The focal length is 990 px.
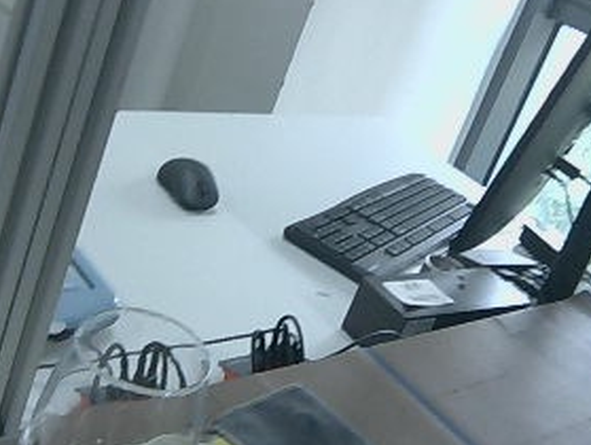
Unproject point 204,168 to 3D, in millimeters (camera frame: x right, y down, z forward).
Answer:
(-122, -73, 1320)

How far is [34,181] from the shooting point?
1.817 feet

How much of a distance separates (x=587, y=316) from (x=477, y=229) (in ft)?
0.565

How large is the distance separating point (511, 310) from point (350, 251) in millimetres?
213

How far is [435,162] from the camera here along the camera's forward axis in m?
1.821

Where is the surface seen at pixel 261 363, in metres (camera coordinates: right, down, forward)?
(-0.032, 0.132, 0.935)

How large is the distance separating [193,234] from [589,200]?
48.6 cm

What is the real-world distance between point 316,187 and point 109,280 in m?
0.535

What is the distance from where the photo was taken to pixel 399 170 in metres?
1.704

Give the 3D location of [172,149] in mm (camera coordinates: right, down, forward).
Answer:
(-183, -109, 1471)

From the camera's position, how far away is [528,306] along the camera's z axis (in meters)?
1.204

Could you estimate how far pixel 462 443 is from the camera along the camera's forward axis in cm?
85.0

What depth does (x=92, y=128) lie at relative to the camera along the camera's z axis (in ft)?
1.819

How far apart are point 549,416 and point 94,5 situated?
0.629m

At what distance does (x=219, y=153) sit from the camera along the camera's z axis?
59.73 inches

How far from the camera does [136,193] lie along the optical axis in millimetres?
1274

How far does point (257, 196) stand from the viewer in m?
1.398
